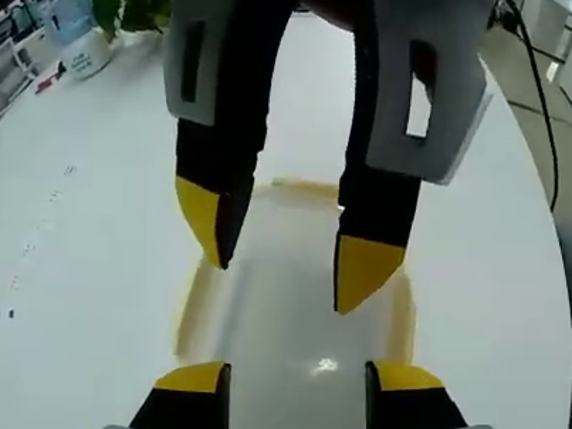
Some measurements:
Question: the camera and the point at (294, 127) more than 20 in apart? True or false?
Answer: false

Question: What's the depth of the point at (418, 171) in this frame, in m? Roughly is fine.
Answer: 0.07 m

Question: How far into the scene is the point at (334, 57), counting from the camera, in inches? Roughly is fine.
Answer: 16 in

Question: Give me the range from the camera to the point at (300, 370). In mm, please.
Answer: 193 mm

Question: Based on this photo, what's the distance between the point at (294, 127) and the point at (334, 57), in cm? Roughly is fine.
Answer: 18 cm

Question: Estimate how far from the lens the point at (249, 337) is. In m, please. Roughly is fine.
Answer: 0.21 m

